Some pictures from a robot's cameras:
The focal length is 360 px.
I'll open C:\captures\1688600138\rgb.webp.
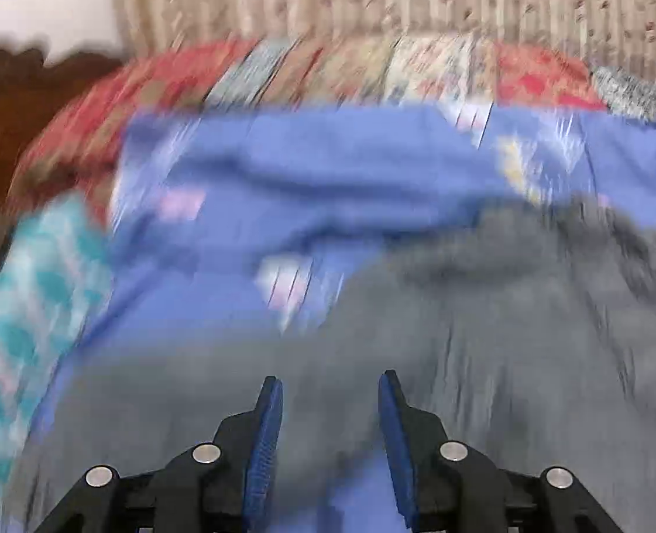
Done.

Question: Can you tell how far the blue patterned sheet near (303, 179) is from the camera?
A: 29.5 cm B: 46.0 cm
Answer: B: 46.0 cm

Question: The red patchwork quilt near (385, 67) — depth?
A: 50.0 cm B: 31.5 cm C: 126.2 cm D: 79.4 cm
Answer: A: 50.0 cm

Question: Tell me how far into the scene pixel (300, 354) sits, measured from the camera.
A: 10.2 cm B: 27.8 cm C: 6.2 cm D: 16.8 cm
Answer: B: 27.8 cm

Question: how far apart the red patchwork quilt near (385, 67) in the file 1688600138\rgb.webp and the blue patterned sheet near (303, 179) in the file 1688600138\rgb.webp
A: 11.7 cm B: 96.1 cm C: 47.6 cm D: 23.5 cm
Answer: D: 23.5 cm

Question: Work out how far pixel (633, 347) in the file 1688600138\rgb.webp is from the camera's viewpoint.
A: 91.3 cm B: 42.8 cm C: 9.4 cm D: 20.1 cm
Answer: D: 20.1 cm

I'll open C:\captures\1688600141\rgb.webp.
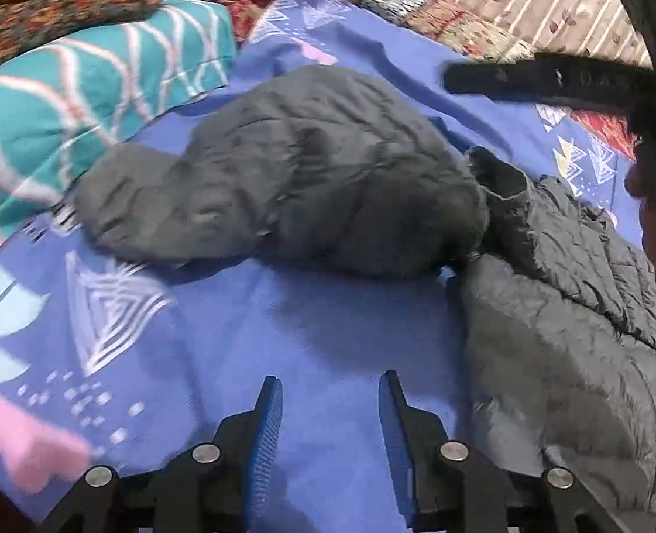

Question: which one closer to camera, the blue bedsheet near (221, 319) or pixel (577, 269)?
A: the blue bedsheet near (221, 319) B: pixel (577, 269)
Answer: A: the blue bedsheet near (221, 319)

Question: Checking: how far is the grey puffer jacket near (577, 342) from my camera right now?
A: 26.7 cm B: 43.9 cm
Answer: A: 26.7 cm

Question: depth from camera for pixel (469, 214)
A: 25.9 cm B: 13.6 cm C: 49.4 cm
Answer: A: 25.9 cm

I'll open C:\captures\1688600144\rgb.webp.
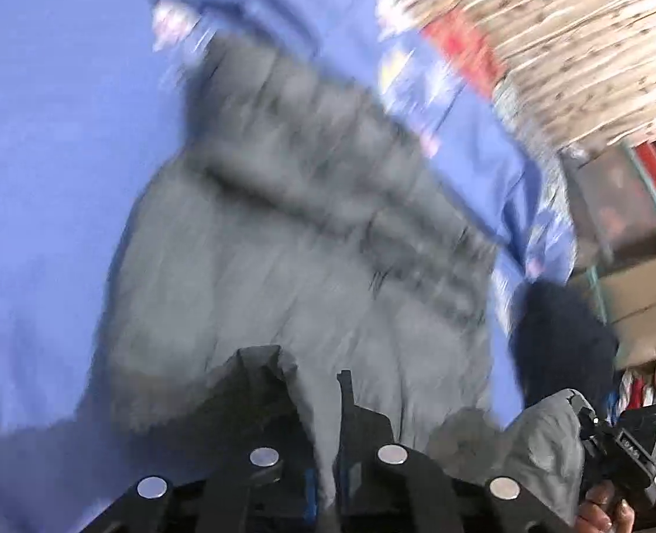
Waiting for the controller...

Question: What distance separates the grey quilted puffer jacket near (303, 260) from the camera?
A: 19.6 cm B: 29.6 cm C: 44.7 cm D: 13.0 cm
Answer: B: 29.6 cm

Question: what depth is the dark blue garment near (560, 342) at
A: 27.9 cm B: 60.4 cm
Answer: B: 60.4 cm

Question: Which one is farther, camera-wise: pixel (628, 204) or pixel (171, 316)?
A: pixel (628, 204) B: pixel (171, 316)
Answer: A: pixel (628, 204)

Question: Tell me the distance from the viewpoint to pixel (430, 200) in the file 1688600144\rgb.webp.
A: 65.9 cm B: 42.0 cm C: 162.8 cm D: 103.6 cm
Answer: B: 42.0 cm

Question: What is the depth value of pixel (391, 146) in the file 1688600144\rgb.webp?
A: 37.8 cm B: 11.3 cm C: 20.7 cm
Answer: A: 37.8 cm

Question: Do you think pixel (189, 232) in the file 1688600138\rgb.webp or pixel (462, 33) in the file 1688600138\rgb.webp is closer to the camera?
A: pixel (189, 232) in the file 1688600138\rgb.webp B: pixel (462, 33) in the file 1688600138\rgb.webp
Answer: A: pixel (189, 232) in the file 1688600138\rgb.webp

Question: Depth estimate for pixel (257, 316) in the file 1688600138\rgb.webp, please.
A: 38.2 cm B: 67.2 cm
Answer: A: 38.2 cm

